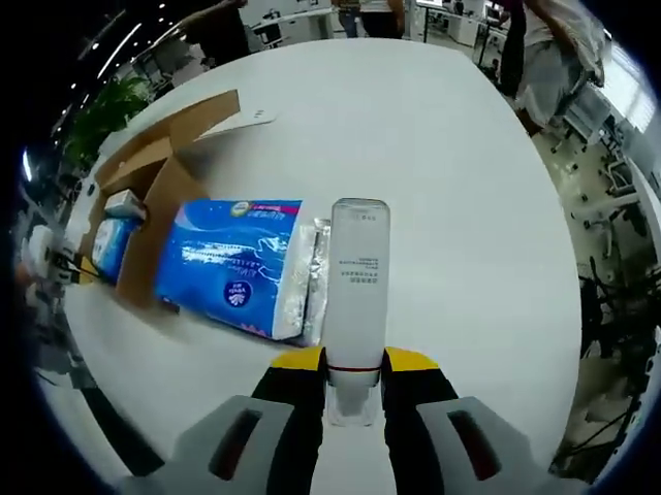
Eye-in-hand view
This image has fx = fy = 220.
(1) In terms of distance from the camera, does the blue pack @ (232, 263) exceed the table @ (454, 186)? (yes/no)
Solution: no
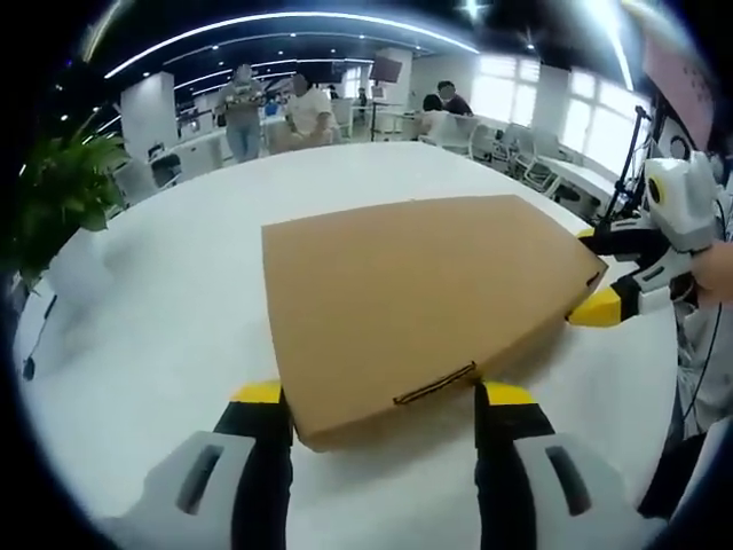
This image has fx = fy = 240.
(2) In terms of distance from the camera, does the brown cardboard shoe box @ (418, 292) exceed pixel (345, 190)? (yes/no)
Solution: no
